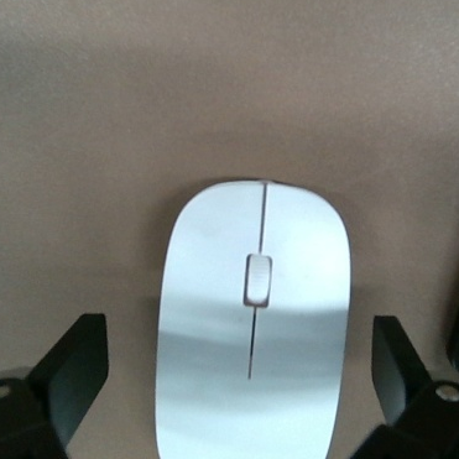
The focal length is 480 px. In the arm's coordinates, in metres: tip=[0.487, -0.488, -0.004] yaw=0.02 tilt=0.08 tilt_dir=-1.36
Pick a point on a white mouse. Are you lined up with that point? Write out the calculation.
White mouse: at (254, 324)
Spot straight below the gripper: (239, 348)
Offset right in the picture ≈ 0.006 m
Offset up in the picture ≈ 0.021 m
Picture right, in the arm's axes = (cos(yaw), sin(yaw)) = (cos(0.02), sin(0.02)) = (1.000, 0.020)
Picture up, in the arm's axes = (-sin(yaw), cos(yaw)) = (-0.020, 1.000)
Move = offset right × picture right + offset up × picture up = 0.006 × (1.000, 0.020) + 0.021 × (-0.020, 1.000) = (0.006, 0.021) m
New position = tip + move = (0.487, -0.488) + (0.006, 0.021) = (0.493, -0.467) m
Length of the move = √(0.006² + 0.021²) = 0.022 m
Lined up (within 0.02 m)? 0.022 ≥ 0.02, so no
